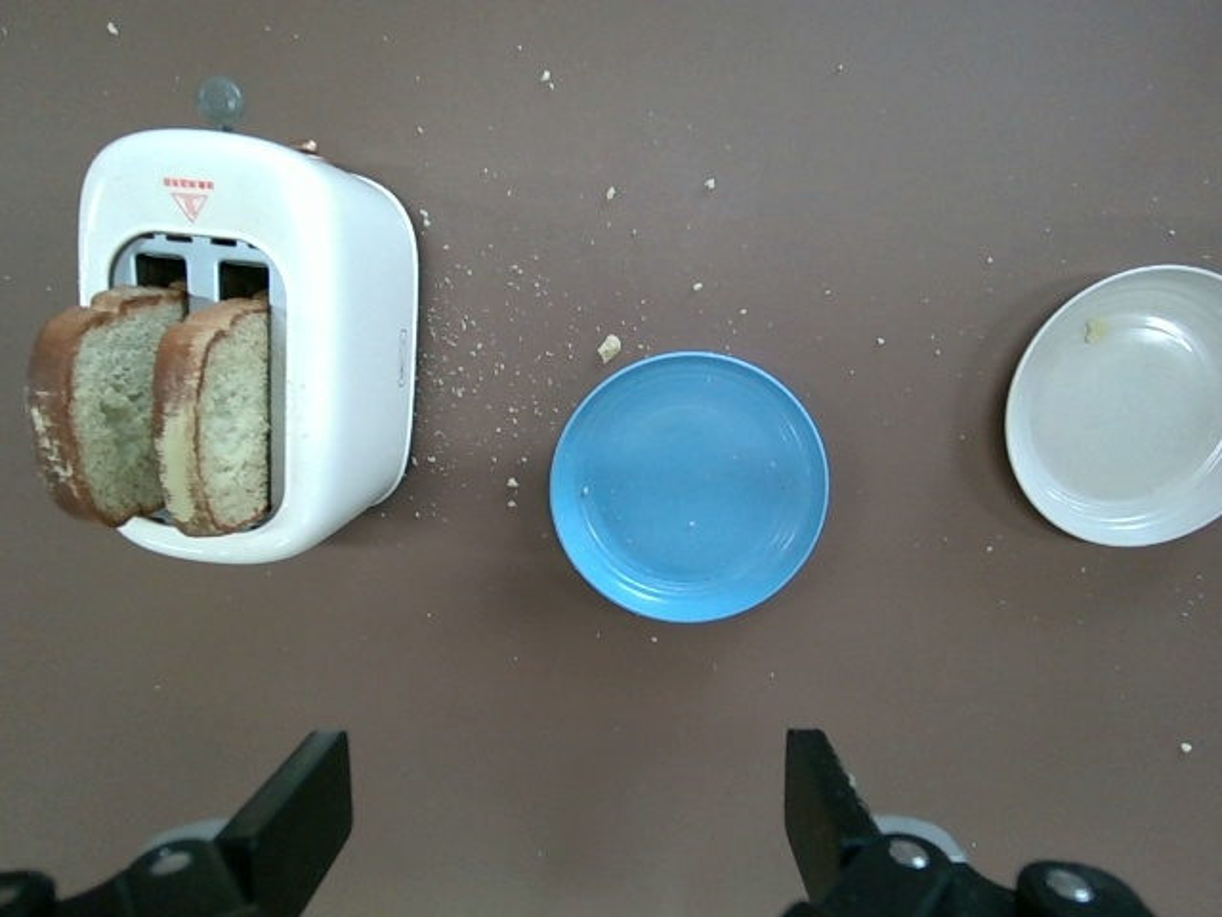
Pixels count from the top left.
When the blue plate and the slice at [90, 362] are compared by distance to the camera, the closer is the slice.
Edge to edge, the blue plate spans 20 cm.
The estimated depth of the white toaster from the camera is 36 cm.
